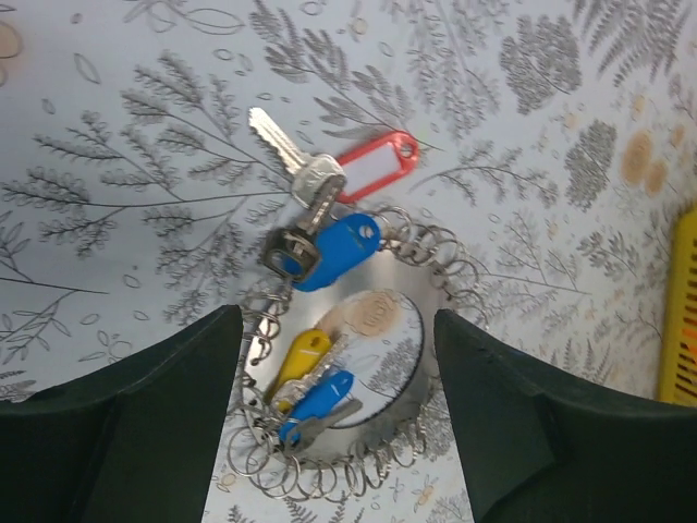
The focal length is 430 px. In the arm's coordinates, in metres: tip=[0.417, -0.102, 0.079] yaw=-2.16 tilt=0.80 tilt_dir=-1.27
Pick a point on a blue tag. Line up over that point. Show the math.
Blue tag: at (350, 242)
Going straight down, the gripper lands at: (271, 275)
Offset right in the image ≈ 0.033 m
Offset up in the image ≈ 0.014 m
Image right, in the arm's axes = (cos(yaw), sin(yaw)) = (cos(-2.16), sin(-2.16)) = (-0.556, -0.831)
Image up, in the arm's axes = (-sin(yaw), cos(yaw)) = (0.831, -0.556)
Move = offset right × image right + offset up × image up = 0.033 × (-0.556, -0.831) + 0.014 × (0.831, -0.556) = (-0.007, -0.035) m
Target = tip + move = (0.417, -0.102) + (-0.007, -0.035) = (0.410, -0.137) m
Length of the move = √((-0.007)² + (-0.035)²) = 0.036 m
Lined up before the move (within 0.02 m)? 0.036 ≥ 0.02, so no
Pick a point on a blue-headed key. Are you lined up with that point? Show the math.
Blue-headed key: at (332, 389)
Going straight down, the gripper lands at: (271, 275)
Offset right in the image ≈ 0.029 m
Offset up in the image ≈ -0.066 m
Image right, in the arm's axes = (cos(yaw), sin(yaw)) = (cos(-2.16), sin(-2.16)) = (-0.556, -0.831)
Image up, in the arm's axes = (-sin(yaw), cos(yaw)) = (0.831, -0.556)
Move = offset right × image right + offset up × image up = 0.029 × (-0.556, -0.831) + (-0.066) × (0.831, -0.556) = (-0.071, 0.013) m
Target = tip + move = (0.417, -0.102) + (-0.071, 0.013) = (0.346, -0.089) m
Length of the move = √((-0.071)² + 0.013²) = 0.072 m
Lined up (within 0.02 m)? 0.072 ≥ 0.02, so no
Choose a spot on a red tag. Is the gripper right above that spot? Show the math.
Red tag: at (386, 158)
Going straight down, the gripper lands at: (271, 275)
Offset right in the image ≈ 0.058 m
Offset up in the image ≈ 0.051 m
Image right, in the arm's axes = (cos(yaw), sin(yaw)) = (cos(-2.16), sin(-2.16)) = (-0.556, -0.831)
Image up, in the arm's axes = (-sin(yaw), cos(yaw)) = (0.831, -0.556)
Move = offset right × image right + offset up × image up = 0.058 × (-0.556, -0.831) + 0.051 × (0.831, -0.556) = (0.010, -0.077) m
Target = tip + move = (0.417, -0.102) + (0.010, -0.077) = (0.427, -0.179) m
Length of the move = √(0.010² + (-0.077)²) = 0.078 m
Lined up (within 0.02 m)? 0.078 ≥ 0.02, so no
